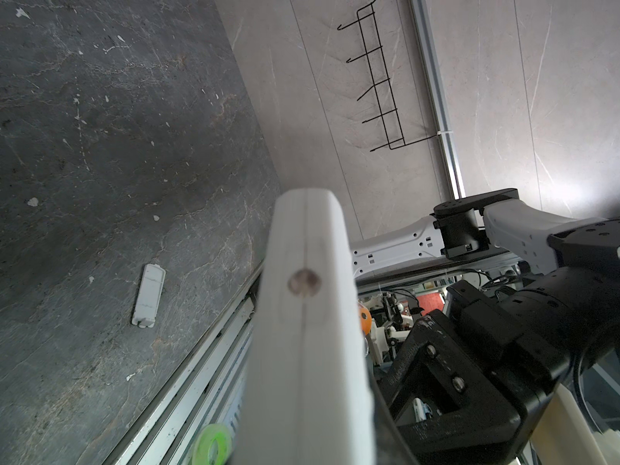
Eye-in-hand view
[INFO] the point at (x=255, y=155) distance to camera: 64.8 cm
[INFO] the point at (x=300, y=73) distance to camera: 71.2 cm
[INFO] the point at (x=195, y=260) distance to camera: 37.1 cm
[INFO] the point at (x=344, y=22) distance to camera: 65.4 cm
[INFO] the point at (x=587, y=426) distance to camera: 12.6 cm
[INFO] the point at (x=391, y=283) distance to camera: 83.1 cm
